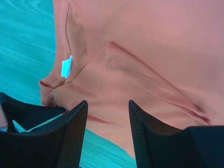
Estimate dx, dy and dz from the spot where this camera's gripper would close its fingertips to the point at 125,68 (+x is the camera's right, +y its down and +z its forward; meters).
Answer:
(0.023, -0.042, 0.037)

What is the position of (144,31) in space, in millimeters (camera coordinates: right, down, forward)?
(36, -61, 157)

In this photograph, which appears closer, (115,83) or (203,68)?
(203,68)

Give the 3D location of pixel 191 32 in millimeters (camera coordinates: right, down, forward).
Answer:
(80, -53, 140)

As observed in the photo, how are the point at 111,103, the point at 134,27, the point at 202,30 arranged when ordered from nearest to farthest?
the point at 202,30 < the point at 134,27 < the point at 111,103

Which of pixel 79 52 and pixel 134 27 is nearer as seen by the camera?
pixel 134 27

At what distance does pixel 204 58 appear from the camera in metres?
0.15

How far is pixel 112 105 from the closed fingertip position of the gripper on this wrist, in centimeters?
8.1

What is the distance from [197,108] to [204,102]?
12 millimetres

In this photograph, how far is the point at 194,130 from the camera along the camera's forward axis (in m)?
0.03

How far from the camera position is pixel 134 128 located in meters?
0.11

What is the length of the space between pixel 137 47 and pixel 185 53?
54 millimetres

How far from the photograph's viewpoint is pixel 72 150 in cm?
9.3

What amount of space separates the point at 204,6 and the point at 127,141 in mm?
231

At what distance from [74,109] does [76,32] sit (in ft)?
0.39

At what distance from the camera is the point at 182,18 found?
13.7 centimetres

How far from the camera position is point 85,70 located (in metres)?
0.21

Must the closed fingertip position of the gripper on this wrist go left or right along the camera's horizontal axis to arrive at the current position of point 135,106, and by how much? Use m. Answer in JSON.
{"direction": "right", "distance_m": 0.026}

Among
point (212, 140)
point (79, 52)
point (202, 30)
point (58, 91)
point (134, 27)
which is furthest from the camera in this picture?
point (58, 91)

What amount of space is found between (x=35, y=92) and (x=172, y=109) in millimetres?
279

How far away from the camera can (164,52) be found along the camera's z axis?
15.9 centimetres

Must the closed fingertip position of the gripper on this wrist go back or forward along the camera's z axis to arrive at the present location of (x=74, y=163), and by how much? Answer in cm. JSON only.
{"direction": "back", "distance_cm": 5.2}

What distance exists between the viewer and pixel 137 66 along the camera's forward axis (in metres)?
0.18

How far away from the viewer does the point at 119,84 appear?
0.660ft

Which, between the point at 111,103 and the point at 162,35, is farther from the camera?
the point at 111,103

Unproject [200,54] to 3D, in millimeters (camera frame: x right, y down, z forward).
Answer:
(94, -33, 146)
